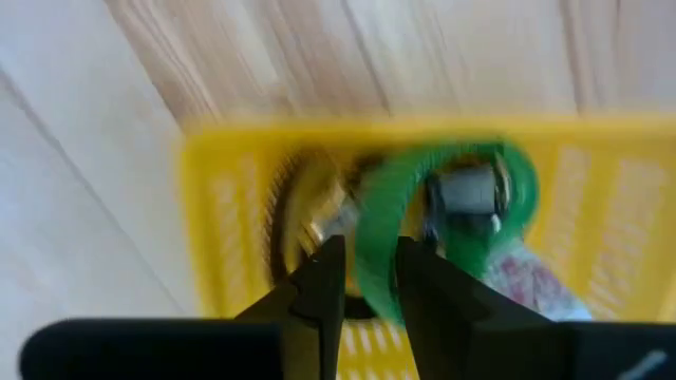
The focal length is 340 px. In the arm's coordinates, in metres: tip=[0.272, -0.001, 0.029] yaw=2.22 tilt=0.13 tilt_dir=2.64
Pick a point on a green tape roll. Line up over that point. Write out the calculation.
Green tape roll: at (449, 215)
Where the gripper would land: (372, 249)
Gap right in the image ≈ 0.031 m
Gap up in the image ≈ 0.005 m
Image right, in the arm's axes = (cos(yaw), sin(yaw)) = (cos(2.22), sin(2.22)) = (-0.605, 0.797)
Image up, in the arm's axes = (-sin(yaw), cos(yaw)) = (-0.797, -0.605)
Move = gap right × image right + gap up × image up = 0.031 × (-0.605, 0.797) + 0.005 × (-0.797, -0.605) = (-0.023, 0.022) m
New position = tip + move = (0.272, -0.001) + (-0.023, 0.022) = (0.249, 0.021) m
Length of the move = √((-0.023)² + 0.022²) = 0.032 m
Already lined up (within 0.02 m)? 0.032 ≥ 0.02, so no
